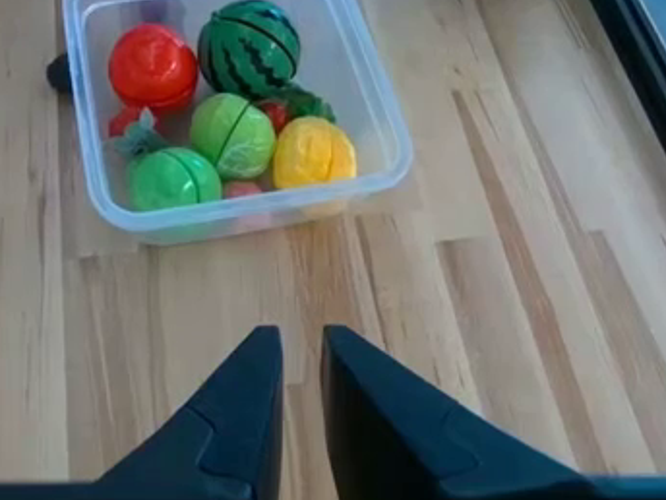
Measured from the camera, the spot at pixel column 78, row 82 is 344 millimeters away.
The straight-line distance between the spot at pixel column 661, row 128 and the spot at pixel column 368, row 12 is 235 millimeters.
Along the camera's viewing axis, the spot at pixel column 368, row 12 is 503 millimeters out.
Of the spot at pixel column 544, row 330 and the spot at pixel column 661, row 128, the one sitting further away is the spot at pixel column 661, row 128.
